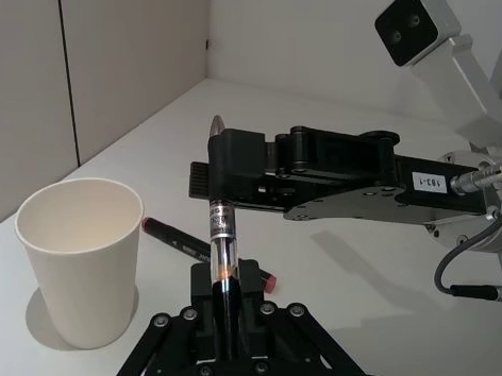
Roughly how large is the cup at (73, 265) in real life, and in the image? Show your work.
Physical span ~ 12.9 cm
Edge pixels: (66, 341), (83, 178)
Span in the image = sqrt((83 - 66)**2 + (341 - 178)**2) = 164 px
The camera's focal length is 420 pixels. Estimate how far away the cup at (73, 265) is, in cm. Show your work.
Depth = focal length * physical span / span in the image = 420 * 12.9 / 164 = 33.0 cm
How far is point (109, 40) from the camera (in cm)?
56.5
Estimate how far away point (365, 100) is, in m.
0.793
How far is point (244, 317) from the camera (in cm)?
14.8
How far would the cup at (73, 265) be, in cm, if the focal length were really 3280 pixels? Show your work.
Depth = focal length * physical span / span in the image = 3280 * 12.9 / 164 = 258.0 cm
